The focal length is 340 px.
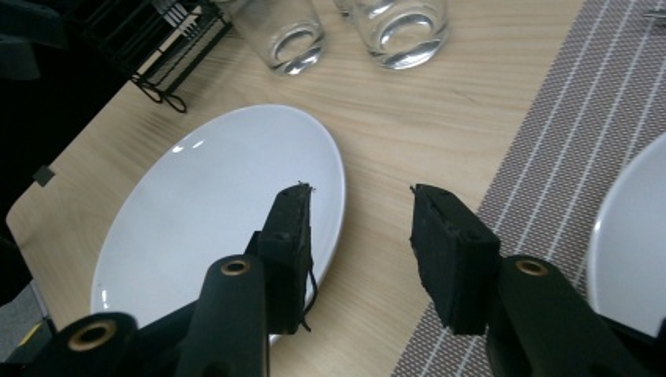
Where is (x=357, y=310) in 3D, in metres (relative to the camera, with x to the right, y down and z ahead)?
(0.014, 0.065, 0.182)

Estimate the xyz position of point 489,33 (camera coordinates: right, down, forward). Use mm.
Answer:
(113, -112, 244)

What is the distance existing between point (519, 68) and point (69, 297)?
1.278 ft

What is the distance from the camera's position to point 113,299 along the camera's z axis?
237mm

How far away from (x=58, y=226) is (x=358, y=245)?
0.339 meters

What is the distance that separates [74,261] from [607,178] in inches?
15.97

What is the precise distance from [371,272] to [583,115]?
0.474 ft

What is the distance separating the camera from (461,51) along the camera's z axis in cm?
24.6

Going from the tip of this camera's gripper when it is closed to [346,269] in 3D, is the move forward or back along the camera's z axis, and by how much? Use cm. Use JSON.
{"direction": "forward", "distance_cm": 8.4}

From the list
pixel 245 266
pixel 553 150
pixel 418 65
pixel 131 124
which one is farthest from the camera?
pixel 131 124

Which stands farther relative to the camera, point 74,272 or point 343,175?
point 74,272

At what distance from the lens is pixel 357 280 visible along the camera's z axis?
190 mm

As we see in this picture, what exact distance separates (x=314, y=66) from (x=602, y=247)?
0.254 meters

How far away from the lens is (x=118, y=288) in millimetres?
243

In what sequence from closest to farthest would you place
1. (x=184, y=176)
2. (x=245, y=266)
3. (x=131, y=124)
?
(x=245, y=266) → (x=184, y=176) → (x=131, y=124)

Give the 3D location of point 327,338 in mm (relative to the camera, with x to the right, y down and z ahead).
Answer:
(-2, 79, 181)

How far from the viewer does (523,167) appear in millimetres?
184

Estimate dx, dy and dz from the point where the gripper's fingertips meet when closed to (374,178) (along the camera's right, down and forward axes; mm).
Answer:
(19, -15, 109)

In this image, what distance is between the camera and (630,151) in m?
0.166

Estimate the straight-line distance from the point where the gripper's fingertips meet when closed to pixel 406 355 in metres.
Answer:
0.090

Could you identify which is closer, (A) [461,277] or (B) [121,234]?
(A) [461,277]

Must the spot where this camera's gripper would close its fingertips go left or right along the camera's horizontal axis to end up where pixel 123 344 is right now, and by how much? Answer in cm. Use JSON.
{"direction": "left", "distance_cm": 4.2}

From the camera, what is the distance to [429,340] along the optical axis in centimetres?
16.0

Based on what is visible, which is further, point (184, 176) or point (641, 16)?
point (184, 176)

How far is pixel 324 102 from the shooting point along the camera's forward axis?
11.02 inches

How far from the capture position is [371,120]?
0.813ft

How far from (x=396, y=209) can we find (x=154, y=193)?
0.671ft
